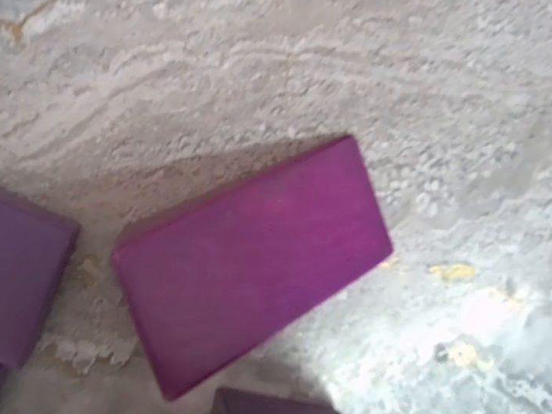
Looking at this photo, what's the depth of the spot at pixel 49,152?
(A) 7.8cm (B) 3.8cm (C) 5.4cm (D) 11.2cm
(D) 11.2cm
For this image, determine the depth of the spot at pixel 440,295.
(A) 13.7cm (B) 21.3cm
(A) 13.7cm
What's the depth of the spot at pixel 201,145 in this frame?
(A) 17.5cm (B) 12.0cm
(B) 12.0cm
I want to know how far the spot at pixel 450,19 is from the camera.
(A) 13.1cm (B) 26.4cm
(A) 13.1cm
